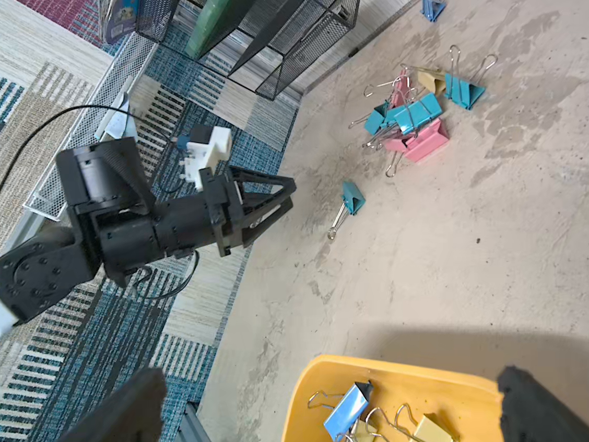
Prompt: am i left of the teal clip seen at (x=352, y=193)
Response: yep

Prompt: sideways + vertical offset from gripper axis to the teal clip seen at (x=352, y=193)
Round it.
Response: 1 inch right, 5 inches down

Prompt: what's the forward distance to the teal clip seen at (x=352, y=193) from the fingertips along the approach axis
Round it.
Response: about 15 inches

